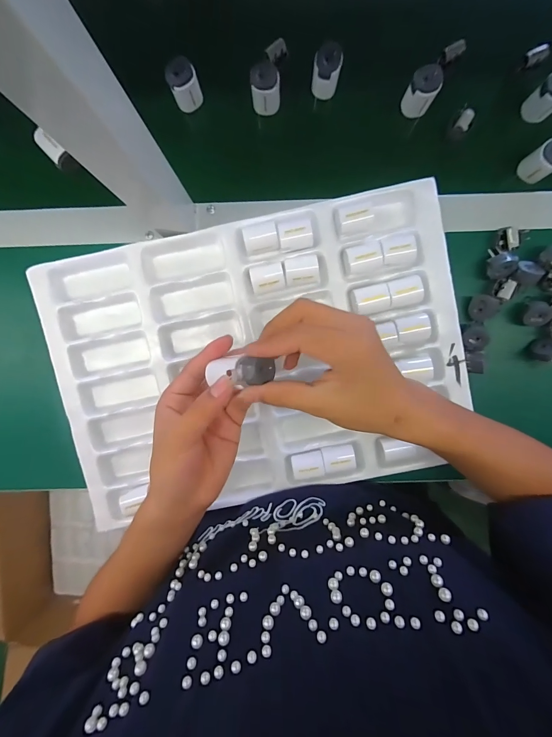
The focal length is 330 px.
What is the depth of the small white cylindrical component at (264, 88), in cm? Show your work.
Edge pixels: (265, 59), (266, 116)
True span ≈ 6.2 cm
Span in pixels = √((266 − 265)² + (116 − 59)²) = 57 px
Distance from the camera = focal length × true span / span in pixels = 330 × 6.2 / 57 = 35.9 cm
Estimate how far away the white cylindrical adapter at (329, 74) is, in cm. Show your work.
Edge pixels: (333, 41), (318, 100)
True span ≈ 6.6 cm
Span in pixels = √((333 − 318)² + (100 − 41)²) = 61 px
Distance from the camera = focal length × true span / span in pixels = 330 × 6.6 / 61 = 35.7 cm
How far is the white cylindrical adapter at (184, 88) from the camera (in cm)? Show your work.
Edge pixels: (172, 58), (196, 110)
True span ≈ 6.2 cm
Span in pixels = √((196 − 172)² + (110 − 58)²) = 57 px
Distance from the camera = focal length × true span / span in pixels = 330 × 6.2 / 57 = 35.9 cm
